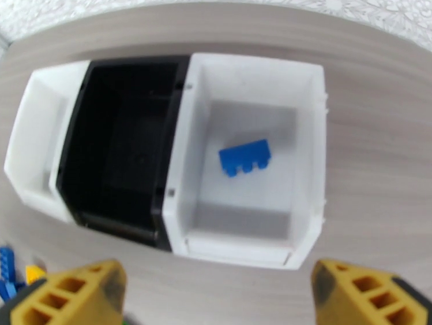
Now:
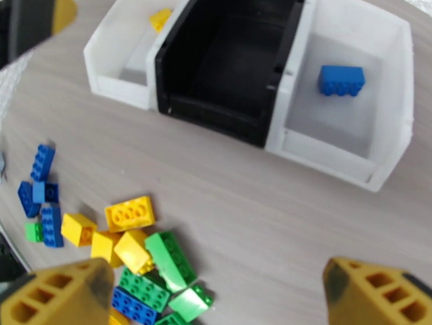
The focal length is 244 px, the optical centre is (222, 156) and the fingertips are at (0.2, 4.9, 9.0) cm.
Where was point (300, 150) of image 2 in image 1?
[206, 251]
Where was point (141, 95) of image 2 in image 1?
[59, 210]
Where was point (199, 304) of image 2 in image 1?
out of view
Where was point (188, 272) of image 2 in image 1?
out of view
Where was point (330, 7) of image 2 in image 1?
[220, 74]
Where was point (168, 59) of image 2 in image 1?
[65, 185]
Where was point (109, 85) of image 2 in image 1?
[33, 199]
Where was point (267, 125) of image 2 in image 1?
[167, 238]
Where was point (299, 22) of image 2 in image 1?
[177, 120]
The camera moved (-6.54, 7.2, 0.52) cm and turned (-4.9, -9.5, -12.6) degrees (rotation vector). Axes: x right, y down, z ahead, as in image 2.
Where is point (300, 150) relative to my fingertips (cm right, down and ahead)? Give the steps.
In image 1: (206, 251)
Lens distortion: too large to triangulate
Estimated depth: about 20.7 cm
Right of the camera: about 7.0 cm
Down from the camera: about -0.5 cm
Offset = (right, down, depth) - fingertips = (7.0, -0.5, 20.7) - (0.2, 4.9, 9.0) = (6.8, -5.4, 11.7) cm
Between the fingers? no
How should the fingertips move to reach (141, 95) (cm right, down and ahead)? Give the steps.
In image 1: (59, 210)
Lens distortion: too large to triangulate
Estimated depth: about 25.4 cm
Right of the camera: about -9.0 cm
Down from the camera: about -6.8 cm
Offset = (right, down, depth) - fingertips = (-9.0, -6.8, 25.4) - (0.2, 4.9, 9.0) = (-9.2, -11.7, 16.4) cm
Between the fingers? no
